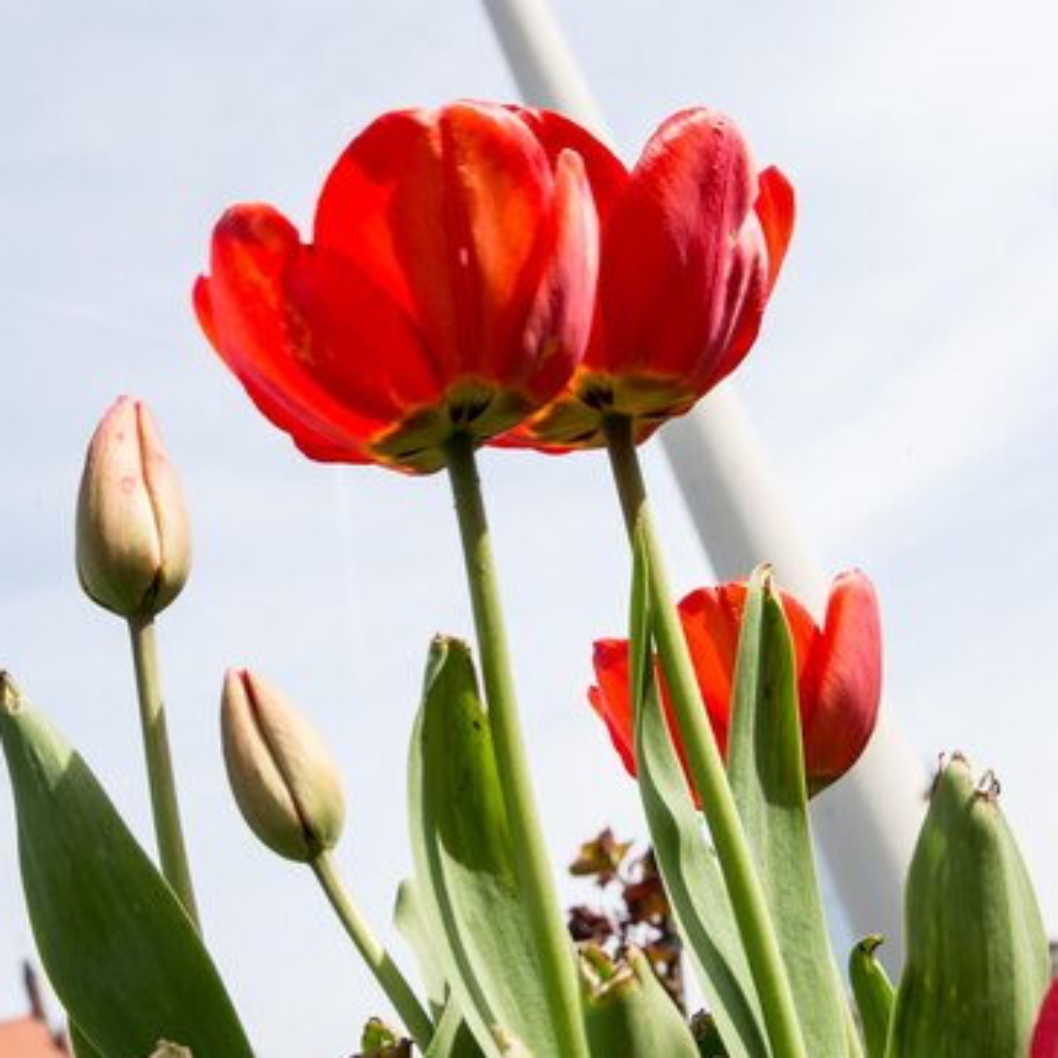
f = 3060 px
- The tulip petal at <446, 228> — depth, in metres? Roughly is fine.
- That's 0.60 metres.
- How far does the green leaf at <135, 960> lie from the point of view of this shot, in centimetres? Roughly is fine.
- Somewhere near 57 centimetres.
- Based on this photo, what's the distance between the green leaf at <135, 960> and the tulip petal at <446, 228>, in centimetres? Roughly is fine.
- The distance is about 15 centimetres.
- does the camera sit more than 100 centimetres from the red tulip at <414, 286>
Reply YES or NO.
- NO
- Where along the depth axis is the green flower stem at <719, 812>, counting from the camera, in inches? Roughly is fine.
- Approximately 23 inches.
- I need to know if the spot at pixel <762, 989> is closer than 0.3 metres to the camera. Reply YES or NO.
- NO
